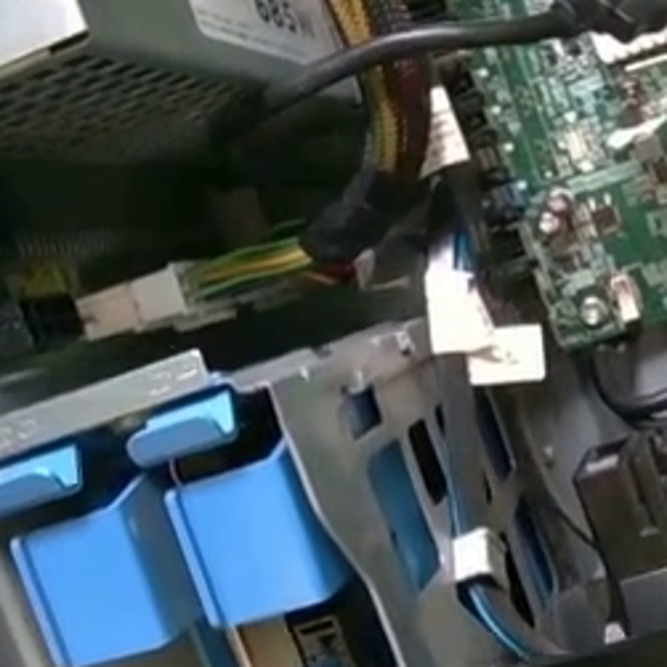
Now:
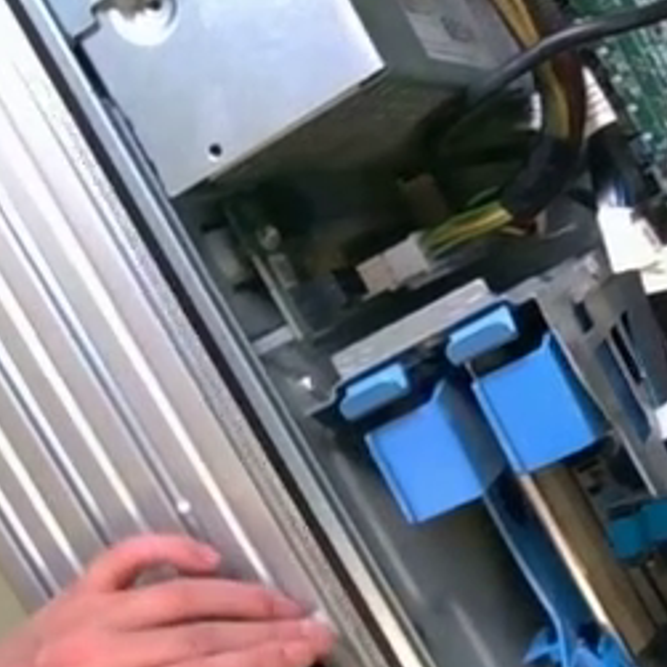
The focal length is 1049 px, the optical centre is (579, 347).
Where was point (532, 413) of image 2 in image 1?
[244, 546]
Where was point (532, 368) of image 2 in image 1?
[252, 483]
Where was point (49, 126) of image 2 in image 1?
out of view
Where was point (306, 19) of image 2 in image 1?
out of view
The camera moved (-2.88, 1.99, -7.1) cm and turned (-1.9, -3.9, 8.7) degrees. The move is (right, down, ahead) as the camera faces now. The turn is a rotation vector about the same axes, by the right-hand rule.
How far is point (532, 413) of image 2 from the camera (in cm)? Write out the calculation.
Match in image 1: (244, 546)
Lens distortion: small
Corrected for the turn = (244, 546) rotated by (1.9, 3.9, -8.7) degrees = (353, 549)
Shift in x = 353 − 532 = -179 px
Pixels from centre = 353 − 579 = -226 px
Depth = (focal length × move right − pixels from centre × move ahead) ÷ shift = (1049 × (-2.88) − (-226) × (-7.1)) ÷ (-179) = (-3021.12 − 1604.6) ÷ (-179) = -4625.72 ÷ (-179) = 25.8 cm
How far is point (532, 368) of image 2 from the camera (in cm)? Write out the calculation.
Match in image 1: (252, 483)
Lens distortion: small
Corrected for the turn = (252, 483) rotated by (1.9, 3.9, -8.7) degrees = (351, 487)
Shift in x = 351 − 532 = -181 px
Pixels from centre = 351 − 579 = -228 px
Depth = (focal length × move right − pixels from centre × move ahead) ÷ shift = (1049 × (-2.88) − (-228) × (-7.1)) ÷ (-181) = (-3021.12 − 1618.8) ÷ (-181) = -4639.92 ÷ (-181) = 25.6 cm
